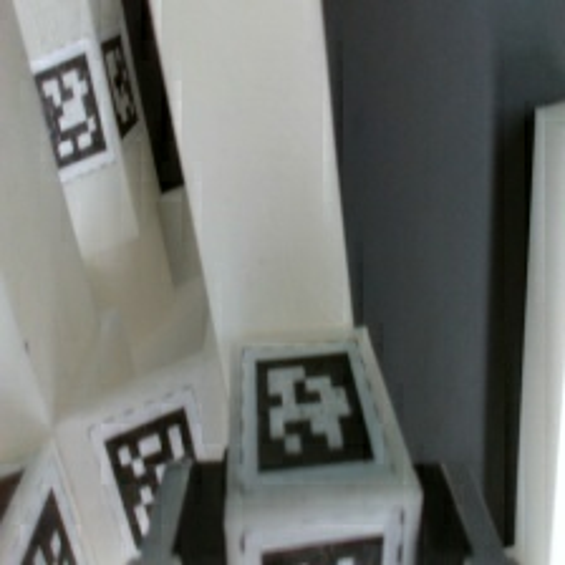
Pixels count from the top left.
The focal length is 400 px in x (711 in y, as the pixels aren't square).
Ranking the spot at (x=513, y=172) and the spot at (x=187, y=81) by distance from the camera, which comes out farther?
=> The spot at (x=513, y=172) is farther.
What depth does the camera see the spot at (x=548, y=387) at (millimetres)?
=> Approximately 189 millimetres.
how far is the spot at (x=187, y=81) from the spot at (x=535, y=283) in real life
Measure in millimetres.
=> Roughly 175 millimetres in a straight line.
